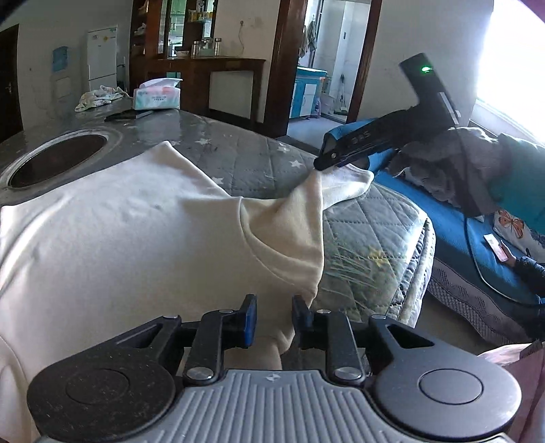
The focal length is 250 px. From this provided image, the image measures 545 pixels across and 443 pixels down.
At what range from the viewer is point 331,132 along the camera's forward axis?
1.004 meters

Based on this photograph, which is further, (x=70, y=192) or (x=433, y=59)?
(x=433, y=59)

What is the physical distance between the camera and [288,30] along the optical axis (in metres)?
1.605

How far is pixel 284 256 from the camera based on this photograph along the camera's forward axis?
20.1cm

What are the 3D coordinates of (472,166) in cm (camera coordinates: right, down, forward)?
(19.4, -7.1, 18.4)

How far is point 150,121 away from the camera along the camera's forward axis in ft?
1.609

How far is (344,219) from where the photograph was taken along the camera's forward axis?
0.278 meters

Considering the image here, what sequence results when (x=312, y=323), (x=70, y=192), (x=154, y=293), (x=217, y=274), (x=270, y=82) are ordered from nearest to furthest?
(x=312, y=323) → (x=154, y=293) → (x=217, y=274) → (x=70, y=192) → (x=270, y=82)

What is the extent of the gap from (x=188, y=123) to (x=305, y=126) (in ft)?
8.708

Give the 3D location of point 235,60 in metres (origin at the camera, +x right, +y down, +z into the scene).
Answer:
(-0.312, -1.410, 1.619)

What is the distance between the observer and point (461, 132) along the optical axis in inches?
7.13

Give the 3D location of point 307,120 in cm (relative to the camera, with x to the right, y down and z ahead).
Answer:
(43.1, -155.4, 304.1)

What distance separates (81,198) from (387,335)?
33.0cm

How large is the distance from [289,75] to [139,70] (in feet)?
9.172

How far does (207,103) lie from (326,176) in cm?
275.9

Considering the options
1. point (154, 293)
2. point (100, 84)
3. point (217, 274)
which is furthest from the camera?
point (100, 84)

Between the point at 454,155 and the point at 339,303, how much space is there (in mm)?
182

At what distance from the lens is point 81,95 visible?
2.580 meters

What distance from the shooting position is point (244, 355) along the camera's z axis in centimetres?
15.0

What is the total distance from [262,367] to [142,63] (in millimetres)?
4495

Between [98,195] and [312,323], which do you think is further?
[98,195]

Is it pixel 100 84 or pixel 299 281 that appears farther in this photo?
pixel 100 84

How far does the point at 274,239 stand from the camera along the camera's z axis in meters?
0.217
